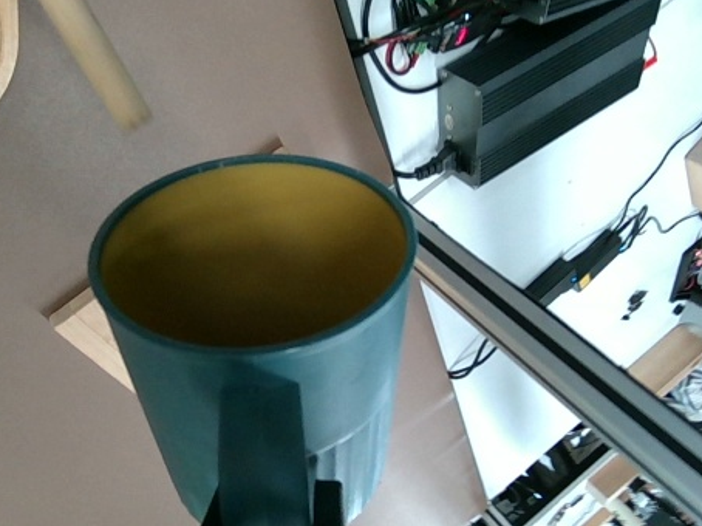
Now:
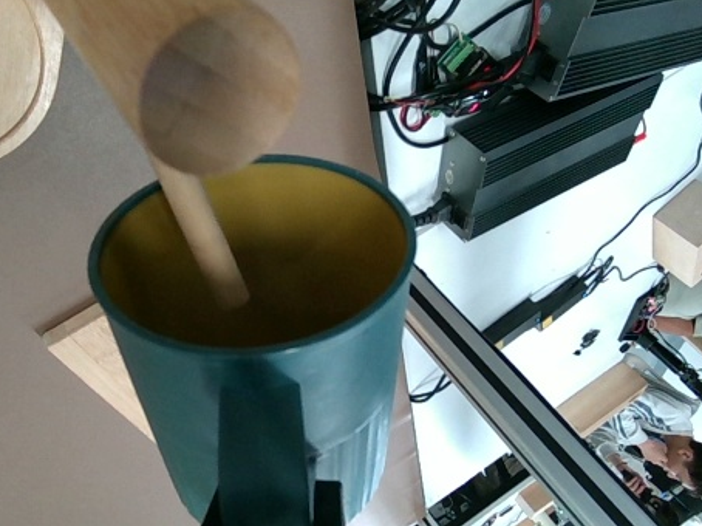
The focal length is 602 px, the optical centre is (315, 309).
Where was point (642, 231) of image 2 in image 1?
[675, 175]
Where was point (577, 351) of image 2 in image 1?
[625, 316]
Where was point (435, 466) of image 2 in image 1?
[488, 451]
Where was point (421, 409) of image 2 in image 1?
[462, 386]
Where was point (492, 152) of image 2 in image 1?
[486, 85]
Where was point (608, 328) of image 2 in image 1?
[656, 288]
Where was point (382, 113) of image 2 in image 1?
[366, 57]
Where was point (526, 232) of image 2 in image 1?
[544, 181]
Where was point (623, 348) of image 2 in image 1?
[677, 310]
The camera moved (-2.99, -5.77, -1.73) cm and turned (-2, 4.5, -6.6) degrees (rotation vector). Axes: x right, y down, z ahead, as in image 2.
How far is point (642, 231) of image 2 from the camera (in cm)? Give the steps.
Match in image 1: (675, 175)
Lens distortion: small
Corrected for the turn = (675, 175) rotated by (2, -4.5, 6.6) degrees = (629, 197)
Disparity in y = 197 − 231 = -34 px
Pixels from centre = 197 − 309 = -112 px
Depth = (focal length × move down − pixels from centre × move ahead) / disparity = (602 × (-5.77) − (-112) × (-1.73)) / (-34) = (-3473.54 − 193.76) / (-34) = -3667.3 / (-34) = 107.9 cm
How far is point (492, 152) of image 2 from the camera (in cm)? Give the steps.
Match in image 1: (486, 85)
Lens distortion: small
Corrected for the turn = (486, 85) rotated by (2, -4.5, 6.6) degrees = (463, 84)
Disparity in y = 84 − 152 = -68 px
Pixels from centre = 84 − 309 = -225 px
Depth = (focal length × move down − pixels from centre × move ahead) / disparity = (602 × (-5.77) − (-225) × (-1.73)) / (-68) = (-3473.54 − 389.25) / (-68) = -3862.79 / (-68) = 56.8 cm
